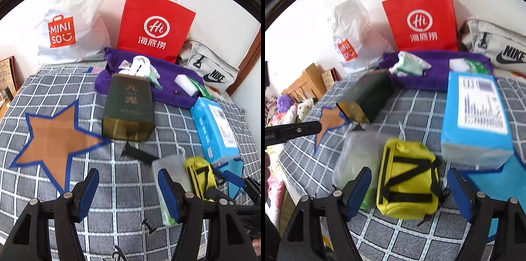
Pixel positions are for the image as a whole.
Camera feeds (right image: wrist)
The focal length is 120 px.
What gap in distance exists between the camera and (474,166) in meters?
0.136

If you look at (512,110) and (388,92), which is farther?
(388,92)

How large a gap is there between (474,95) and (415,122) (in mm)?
111

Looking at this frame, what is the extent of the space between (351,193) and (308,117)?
1.435ft

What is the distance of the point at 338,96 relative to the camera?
0.399 metres

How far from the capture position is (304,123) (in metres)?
0.135

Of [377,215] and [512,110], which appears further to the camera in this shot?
[512,110]

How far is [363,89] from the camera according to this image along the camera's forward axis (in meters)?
0.228

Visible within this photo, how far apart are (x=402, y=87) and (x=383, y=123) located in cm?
11.0

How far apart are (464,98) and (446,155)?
0.080 m

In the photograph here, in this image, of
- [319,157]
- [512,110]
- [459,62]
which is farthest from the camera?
[459,62]

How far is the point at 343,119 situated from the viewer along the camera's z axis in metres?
0.296

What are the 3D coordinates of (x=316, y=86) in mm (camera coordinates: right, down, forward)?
(-630, -349, 777)

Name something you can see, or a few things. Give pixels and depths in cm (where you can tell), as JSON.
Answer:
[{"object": "clear plastic pack", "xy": [359, 152]}, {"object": "blue box", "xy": [475, 120], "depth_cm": 11.9}, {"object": "yellow pouch", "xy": [407, 181], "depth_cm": 13.8}]

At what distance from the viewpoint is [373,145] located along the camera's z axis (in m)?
0.178

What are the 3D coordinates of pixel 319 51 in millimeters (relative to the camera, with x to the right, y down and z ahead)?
(-570, -576, 637)

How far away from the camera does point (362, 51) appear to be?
377mm

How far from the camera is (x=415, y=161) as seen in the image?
15.0 cm
